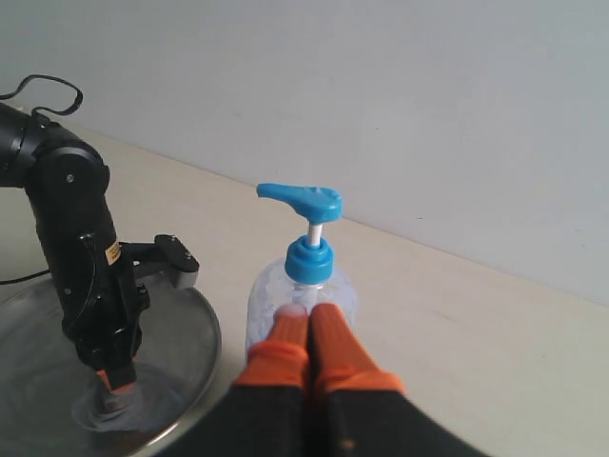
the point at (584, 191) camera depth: 59 cm
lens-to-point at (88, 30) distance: 82 cm
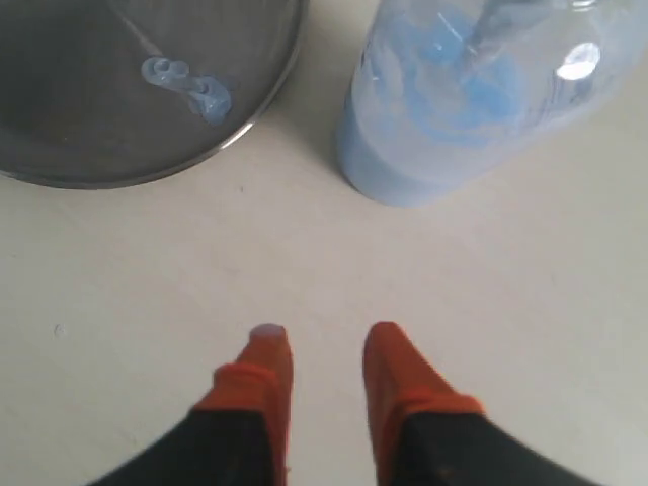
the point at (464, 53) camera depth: 16 cm
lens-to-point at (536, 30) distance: 15 cm
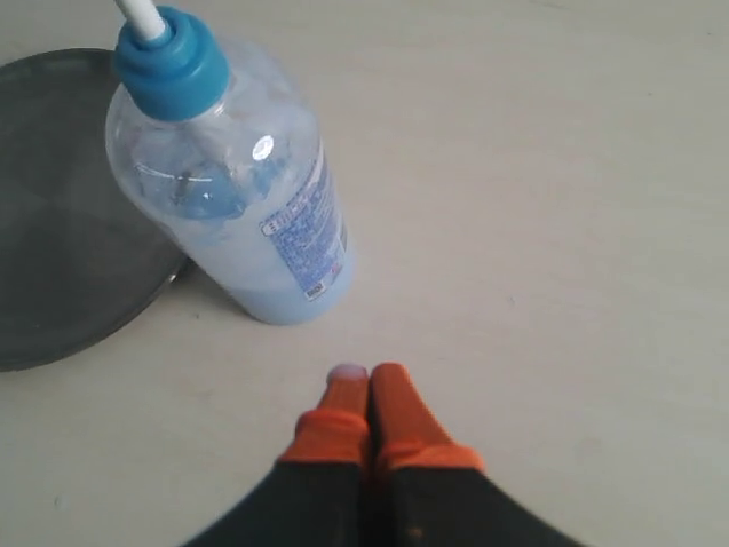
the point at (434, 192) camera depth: 40 cm
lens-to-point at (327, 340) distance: 37 cm
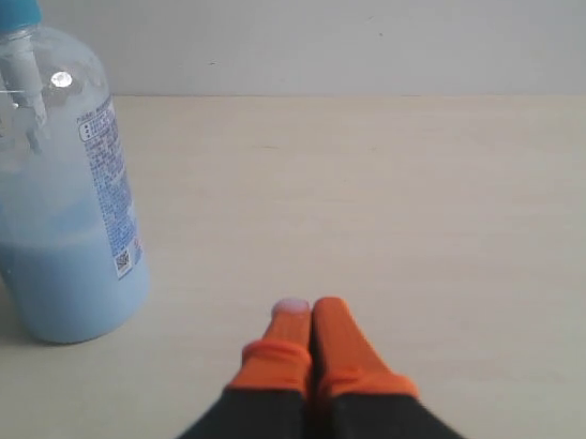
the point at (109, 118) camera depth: 30 cm
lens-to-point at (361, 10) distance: 62 cm
